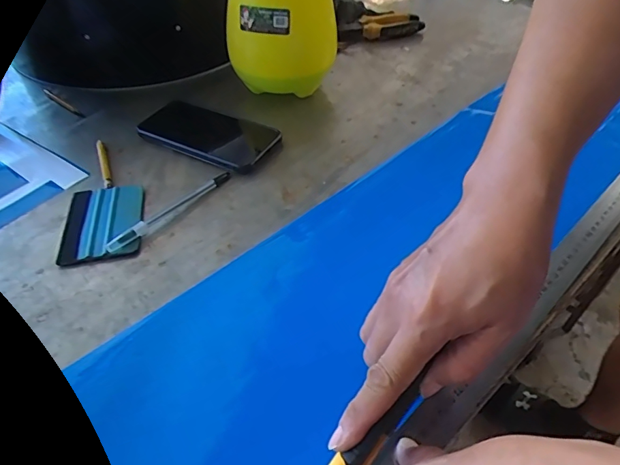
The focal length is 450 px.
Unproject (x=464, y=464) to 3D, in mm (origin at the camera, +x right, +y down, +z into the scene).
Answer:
(70, 105, 206)

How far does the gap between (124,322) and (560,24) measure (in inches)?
15.05

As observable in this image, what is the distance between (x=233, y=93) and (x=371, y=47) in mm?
253

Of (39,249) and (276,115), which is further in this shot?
(276,115)

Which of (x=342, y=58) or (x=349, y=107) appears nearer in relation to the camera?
(x=349, y=107)

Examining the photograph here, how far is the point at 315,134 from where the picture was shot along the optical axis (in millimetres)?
544

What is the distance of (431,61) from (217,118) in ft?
1.101

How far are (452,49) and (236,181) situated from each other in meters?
0.442

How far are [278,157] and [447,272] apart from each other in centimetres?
30.0

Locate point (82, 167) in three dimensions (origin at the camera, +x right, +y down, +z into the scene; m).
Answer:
(-0.253, -0.073, 0.506)

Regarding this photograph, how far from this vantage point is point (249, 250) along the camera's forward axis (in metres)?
0.421

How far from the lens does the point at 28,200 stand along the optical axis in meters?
0.471

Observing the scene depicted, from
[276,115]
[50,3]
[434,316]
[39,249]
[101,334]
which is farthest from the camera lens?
[50,3]

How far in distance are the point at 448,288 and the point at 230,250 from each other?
0.225m

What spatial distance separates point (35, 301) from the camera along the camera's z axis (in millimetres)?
381

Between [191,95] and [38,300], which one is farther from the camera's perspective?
[191,95]

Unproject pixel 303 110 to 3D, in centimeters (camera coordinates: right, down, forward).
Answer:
(-0.8, -15.8, 58.5)

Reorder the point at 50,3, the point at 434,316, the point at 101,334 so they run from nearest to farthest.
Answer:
the point at 434,316
the point at 101,334
the point at 50,3

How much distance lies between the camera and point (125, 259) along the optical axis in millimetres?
414

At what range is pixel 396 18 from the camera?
2.439 feet

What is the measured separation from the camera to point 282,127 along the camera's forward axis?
21.57 inches

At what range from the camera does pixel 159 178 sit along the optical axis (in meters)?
0.490

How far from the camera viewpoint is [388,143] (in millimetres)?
533
